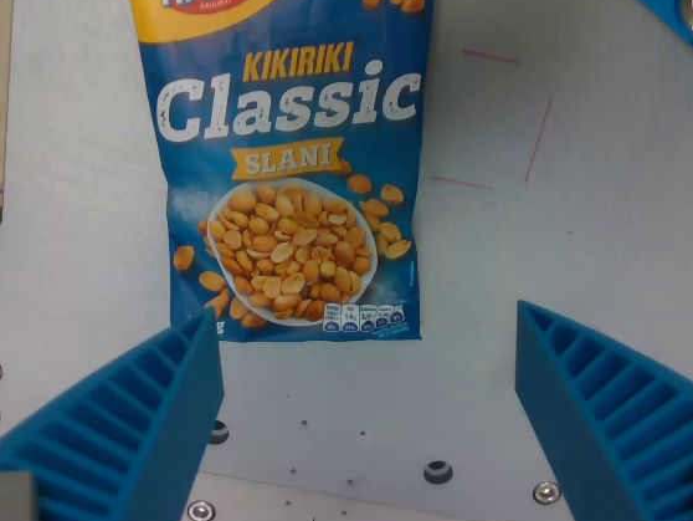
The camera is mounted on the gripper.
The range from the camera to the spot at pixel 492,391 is 17.7 in.
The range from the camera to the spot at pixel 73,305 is 17.1 in.
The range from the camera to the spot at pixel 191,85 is 13.9 in.
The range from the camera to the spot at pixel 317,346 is 17.3 in.
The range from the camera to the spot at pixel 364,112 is 13.7 in.
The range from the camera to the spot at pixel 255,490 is 18.9 in.
